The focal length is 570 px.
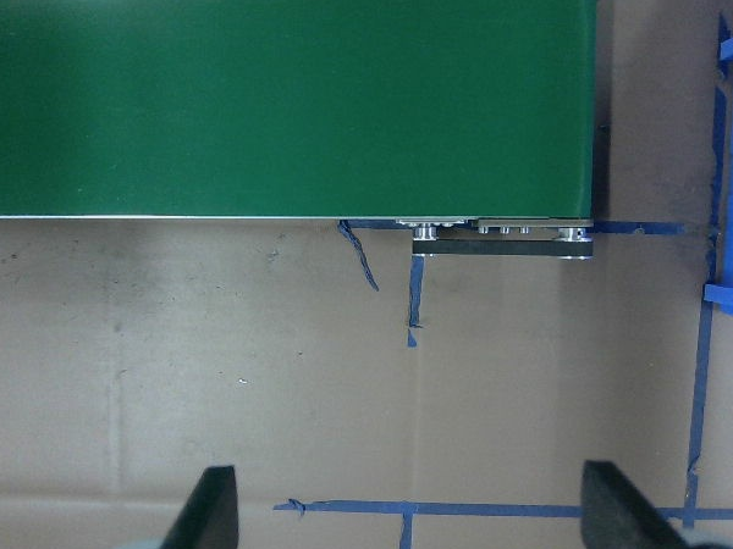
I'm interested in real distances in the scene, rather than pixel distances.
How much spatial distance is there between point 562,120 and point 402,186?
118mm

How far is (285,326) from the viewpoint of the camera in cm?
47.0

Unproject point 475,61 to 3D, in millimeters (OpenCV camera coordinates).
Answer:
(74, -145, 386)

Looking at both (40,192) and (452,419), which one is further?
(452,419)

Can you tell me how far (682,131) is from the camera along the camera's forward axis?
0.45 metres

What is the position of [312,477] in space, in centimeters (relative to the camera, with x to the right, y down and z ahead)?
(-4.6, 17.2, 48.1)

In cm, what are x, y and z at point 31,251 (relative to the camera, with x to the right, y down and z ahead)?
(-27.6, -1.9, 46.5)

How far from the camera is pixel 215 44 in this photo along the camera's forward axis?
0.39 m

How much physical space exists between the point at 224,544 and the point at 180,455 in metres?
0.38

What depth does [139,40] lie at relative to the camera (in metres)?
0.39

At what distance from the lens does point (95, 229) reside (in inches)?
18.25

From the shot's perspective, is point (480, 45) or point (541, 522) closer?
point (480, 45)

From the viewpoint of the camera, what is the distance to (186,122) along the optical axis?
1.282 ft

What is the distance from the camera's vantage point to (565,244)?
393 mm

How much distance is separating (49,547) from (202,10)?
0.46m

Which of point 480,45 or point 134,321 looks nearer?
point 480,45

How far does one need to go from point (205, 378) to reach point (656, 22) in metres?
0.46

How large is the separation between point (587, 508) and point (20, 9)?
44.7cm

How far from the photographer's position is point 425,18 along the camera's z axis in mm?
382

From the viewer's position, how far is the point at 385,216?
395mm

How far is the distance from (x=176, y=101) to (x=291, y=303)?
0.18 meters
